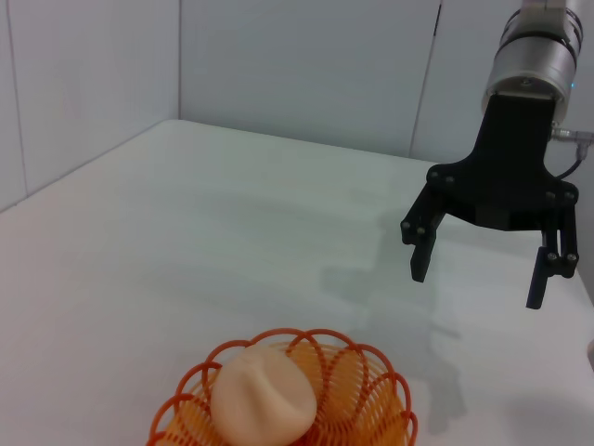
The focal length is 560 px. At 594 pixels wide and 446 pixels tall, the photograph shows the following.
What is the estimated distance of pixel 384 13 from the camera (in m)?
0.822

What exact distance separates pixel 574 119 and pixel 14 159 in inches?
29.44

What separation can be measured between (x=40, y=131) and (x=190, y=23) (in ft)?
1.187

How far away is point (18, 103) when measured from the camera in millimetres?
571

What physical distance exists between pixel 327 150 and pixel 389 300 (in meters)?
0.411

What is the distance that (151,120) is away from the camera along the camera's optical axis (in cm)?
85.7

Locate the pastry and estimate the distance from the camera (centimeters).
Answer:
[262, 391], 31.2 centimeters

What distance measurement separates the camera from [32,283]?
47.3 centimetres

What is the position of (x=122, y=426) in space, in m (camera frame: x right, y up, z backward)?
(-0.103, -0.124, -0.352)

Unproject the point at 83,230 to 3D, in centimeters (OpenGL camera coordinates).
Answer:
(-20.4, -0.5, -56.2)

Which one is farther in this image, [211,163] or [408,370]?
[211,163]

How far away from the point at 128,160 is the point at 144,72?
145 mm

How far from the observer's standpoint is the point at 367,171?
2.667 feet

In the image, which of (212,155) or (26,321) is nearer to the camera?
(26,321)

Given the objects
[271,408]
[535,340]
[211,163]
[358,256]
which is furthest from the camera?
[211,163]

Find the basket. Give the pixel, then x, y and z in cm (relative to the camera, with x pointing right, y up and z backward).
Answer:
[394, 391], at (6.1, -9.7, -33.1)

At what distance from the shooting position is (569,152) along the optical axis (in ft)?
2.864

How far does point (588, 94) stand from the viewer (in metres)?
0.819

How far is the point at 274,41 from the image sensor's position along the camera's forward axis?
0.868m
